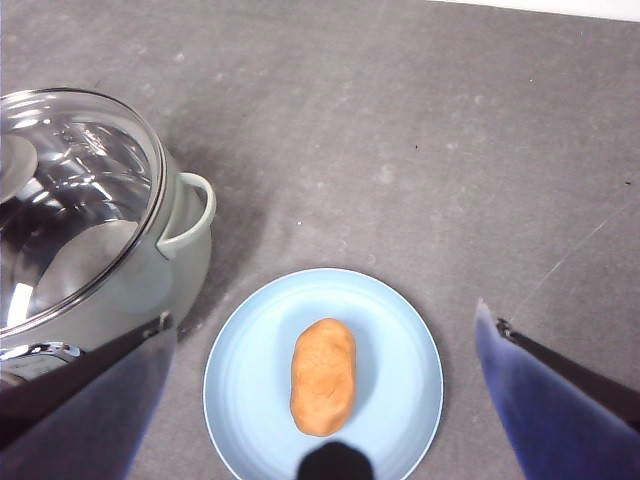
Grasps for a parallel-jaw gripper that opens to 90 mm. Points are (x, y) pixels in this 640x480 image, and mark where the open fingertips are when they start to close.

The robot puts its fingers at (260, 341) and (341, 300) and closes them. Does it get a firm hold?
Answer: No

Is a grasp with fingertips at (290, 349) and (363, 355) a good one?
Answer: Yes

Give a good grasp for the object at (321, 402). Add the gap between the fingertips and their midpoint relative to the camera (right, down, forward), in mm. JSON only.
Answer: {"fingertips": [[280, 378], [369, 377]], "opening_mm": 73, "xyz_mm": [-3, 115, 372]}

